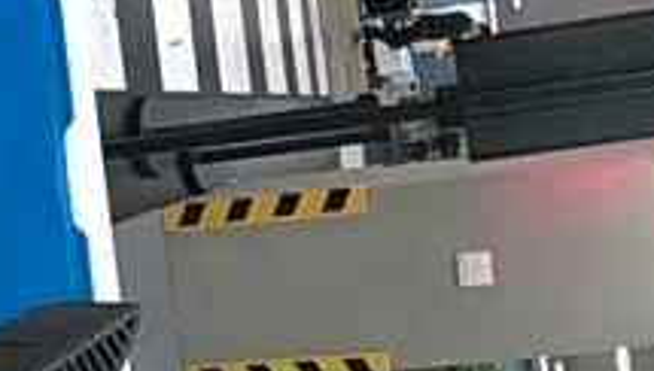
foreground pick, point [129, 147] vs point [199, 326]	Point [129, 147]
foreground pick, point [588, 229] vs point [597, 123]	Point [597, 123]
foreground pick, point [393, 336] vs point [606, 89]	Point [606, 89]
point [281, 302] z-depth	8.5 ft
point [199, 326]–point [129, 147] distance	3.5 ft
